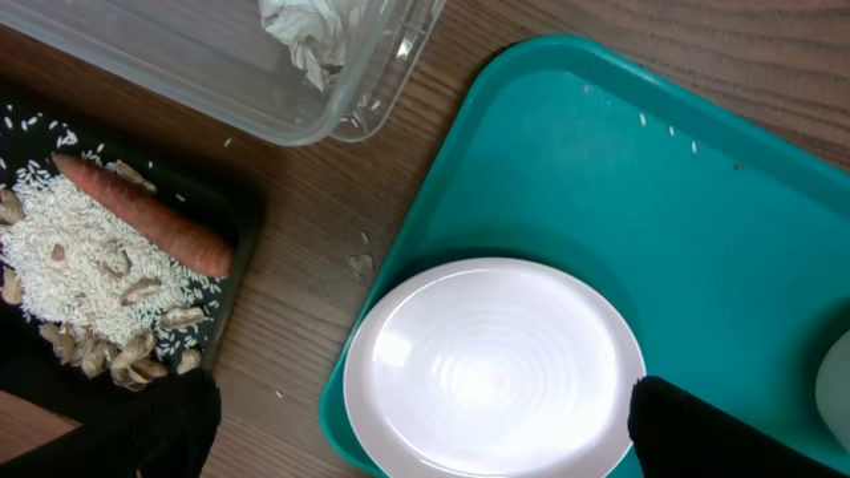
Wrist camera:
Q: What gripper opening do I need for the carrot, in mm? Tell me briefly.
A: Approximately 20 mm.
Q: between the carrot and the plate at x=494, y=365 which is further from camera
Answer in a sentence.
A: The plate, it's more distant.
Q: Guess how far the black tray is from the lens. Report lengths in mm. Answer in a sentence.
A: The camera is 301 mm from the black tray.
